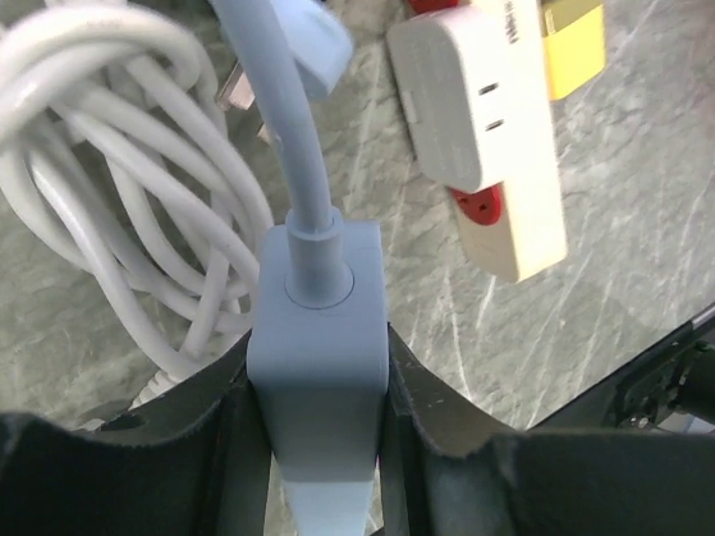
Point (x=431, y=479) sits 6 cm from the camera.
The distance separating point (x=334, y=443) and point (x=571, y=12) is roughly 22 cm.
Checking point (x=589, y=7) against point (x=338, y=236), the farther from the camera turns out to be point (x=589, y=7).
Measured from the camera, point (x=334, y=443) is 12 cm away.
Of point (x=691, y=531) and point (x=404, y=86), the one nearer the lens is point (x=691, y=531).
